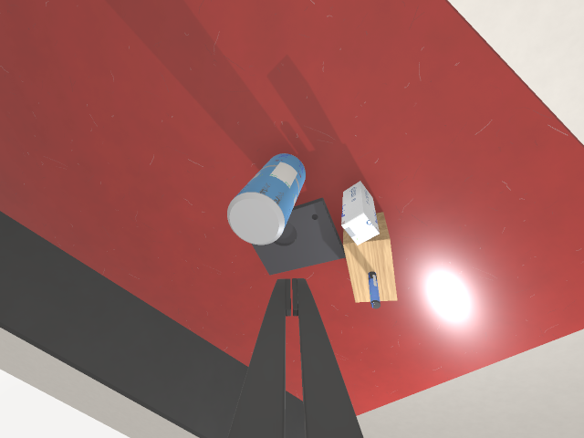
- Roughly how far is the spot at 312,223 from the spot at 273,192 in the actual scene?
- 5.5 in
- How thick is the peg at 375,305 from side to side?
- 0.4 in
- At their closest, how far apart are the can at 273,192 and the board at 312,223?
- 0.9 in
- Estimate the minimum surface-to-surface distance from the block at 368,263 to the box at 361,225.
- 0.5 in
